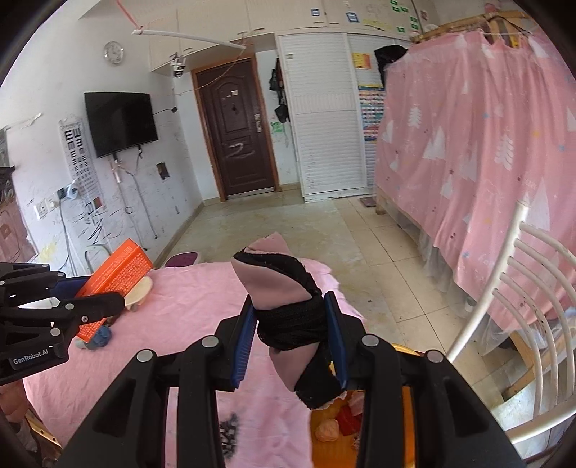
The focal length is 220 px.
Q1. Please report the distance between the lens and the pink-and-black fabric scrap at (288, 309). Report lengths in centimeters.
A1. 10.4 cm

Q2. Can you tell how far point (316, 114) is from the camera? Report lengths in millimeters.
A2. 2036 mm

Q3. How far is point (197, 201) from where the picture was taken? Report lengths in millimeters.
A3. 2876 mm

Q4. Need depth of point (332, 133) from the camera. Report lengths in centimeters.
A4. 215.1 cm

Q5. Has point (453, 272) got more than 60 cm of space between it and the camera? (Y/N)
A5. Y

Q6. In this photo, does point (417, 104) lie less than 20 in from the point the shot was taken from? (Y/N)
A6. N

